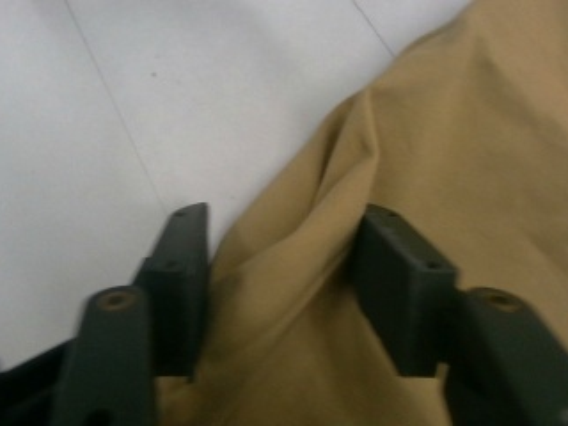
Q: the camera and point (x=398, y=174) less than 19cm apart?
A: Yes.
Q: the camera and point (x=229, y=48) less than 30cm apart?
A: Yes.
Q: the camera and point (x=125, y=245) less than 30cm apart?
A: Yes.
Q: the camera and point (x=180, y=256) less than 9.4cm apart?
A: Yes.
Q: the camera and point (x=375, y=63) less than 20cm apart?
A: Yes.
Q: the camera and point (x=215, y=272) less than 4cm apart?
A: No.
